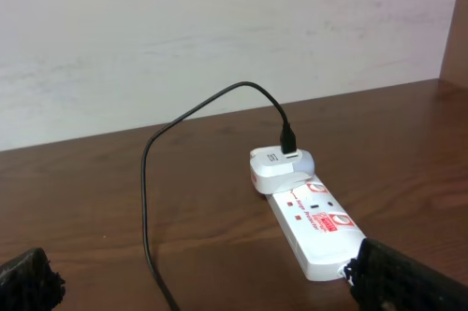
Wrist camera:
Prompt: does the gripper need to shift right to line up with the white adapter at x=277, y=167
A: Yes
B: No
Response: A: Yes

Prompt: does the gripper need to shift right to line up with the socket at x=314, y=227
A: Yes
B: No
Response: A: Yes

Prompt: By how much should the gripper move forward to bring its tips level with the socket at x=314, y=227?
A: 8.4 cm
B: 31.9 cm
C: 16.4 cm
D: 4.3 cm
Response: C: 16.4 cm

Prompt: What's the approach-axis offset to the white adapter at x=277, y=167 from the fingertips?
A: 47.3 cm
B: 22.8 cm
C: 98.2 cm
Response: B: 22.8 cm

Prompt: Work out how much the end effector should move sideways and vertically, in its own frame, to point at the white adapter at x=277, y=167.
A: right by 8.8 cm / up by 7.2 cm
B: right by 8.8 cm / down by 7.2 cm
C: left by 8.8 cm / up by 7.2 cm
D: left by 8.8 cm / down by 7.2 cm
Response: B: right by 8.8 cm / down by 7.2 cm

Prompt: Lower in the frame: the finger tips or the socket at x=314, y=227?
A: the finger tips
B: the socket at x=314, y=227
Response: A: the finger tips

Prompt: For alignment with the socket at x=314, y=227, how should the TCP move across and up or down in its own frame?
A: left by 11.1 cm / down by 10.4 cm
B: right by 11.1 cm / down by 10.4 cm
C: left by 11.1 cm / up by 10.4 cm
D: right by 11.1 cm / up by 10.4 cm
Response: B: right by 11.1 cm / down by 10.4 cm

